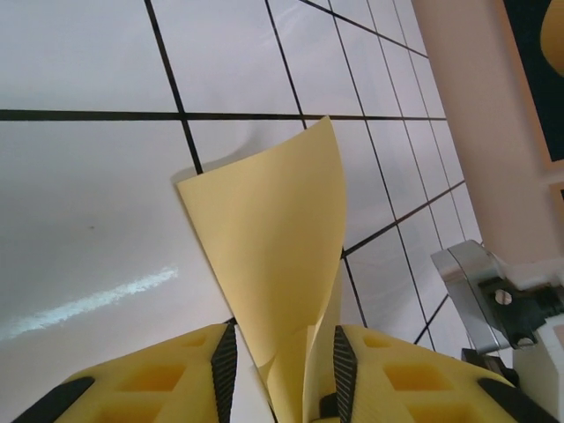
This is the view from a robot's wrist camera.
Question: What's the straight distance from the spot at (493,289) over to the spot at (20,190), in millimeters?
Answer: 174 mm

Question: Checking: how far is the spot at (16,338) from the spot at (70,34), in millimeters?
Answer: 112 mm

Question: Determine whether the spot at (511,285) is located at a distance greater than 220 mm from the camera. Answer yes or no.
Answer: no

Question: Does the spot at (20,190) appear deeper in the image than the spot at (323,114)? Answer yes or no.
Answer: no

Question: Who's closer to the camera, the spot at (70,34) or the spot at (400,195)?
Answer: the spot at (70,34)

